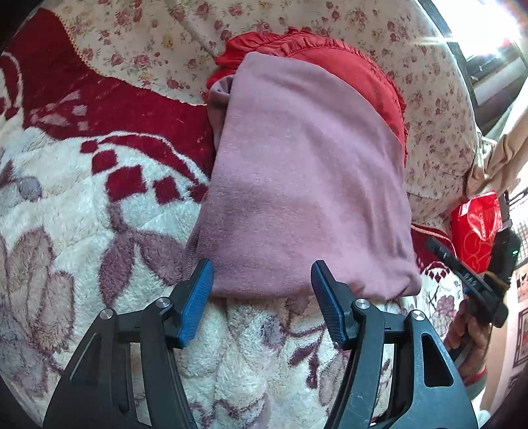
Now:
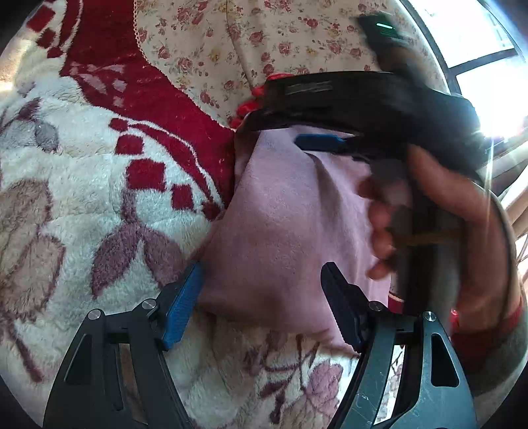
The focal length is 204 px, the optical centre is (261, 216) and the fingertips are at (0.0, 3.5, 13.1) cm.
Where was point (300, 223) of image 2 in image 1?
[289, 182]
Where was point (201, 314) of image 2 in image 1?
[212, 300]
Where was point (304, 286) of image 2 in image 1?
[310, 246]
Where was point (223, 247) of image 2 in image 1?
[214, 229]
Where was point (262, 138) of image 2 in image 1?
[232, 104]
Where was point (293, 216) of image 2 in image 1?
[280, 176]
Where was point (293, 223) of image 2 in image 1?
[282, 184]
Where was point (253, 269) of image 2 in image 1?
[250, 244]
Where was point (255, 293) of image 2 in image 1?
[259, 267]
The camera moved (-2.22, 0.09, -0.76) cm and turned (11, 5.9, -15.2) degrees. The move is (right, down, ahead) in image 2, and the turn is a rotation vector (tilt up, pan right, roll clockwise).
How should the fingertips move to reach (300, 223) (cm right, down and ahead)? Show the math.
Same point in image 1: (289, 182)
Lens distortion: small
Without the rotation = (289, 182) rotated by (-11, -5.9, 15.2) degrees = (270, 227)
Parallax in x = 270 - 300 = -30 px
Pixels from centre = 270 - 261 = 9 px
Depth = (focal length * move right - pixels from centre * move ahead) / parallax = (204 * (-2.22) - 9 * (-0.76)) / (-30) = (-452.88 - (-6.84)) / (-30) = -446.04 / (-30) = 14.9 cm
Right of the camera = (x - centre x) * depth / focal length = (300 - 261) * 14.9 / 204 = 2.8 cm
Down from the camera = (y - centre y) * depth / focal length = (223 - 216) * 14.9 / 204 = 0.5 cm
From the fingertips = (right, down, depth) - fingertips = (2.8, 0.5, 14.9) - (0.0, 3.5, 13.1) = (2.8, -3.0, 1.8) cm
Would closing now pinch that exact spot? no
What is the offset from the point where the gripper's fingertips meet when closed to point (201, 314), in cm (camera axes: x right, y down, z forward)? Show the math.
Same point in image 1: (212, 300)
Lens distortion: significant, but it mostly cancels in the depth
Without the rotation = (212, 300) rotated by (-11, -5.9, 15.2) degrees = (154, 332)
Parallax in x = 154 - 201 = -47 px
Pixels from centre = 154 - 261 = -107 px
Depth = (focal length * move right - pixels from centre * move ahead) / parallax = (204 * (-2.22) - (-107) * (-0.76)) / (-47) = (-452.88 - 81.32) / (-47) = -534.2 / (-47) = 11.4 cm
Right of the camera ≈ -3.8 cm
Down from the camera ≈ 6.2 cm
From the fingertips = (right, down, depth) - fingertips = (-3.8, 6.2, 11.4) - (0.0, 3.5, 13.1) = (-3.8, 2.7, -1.7) cm
Would closing now pinch that exact spot? no
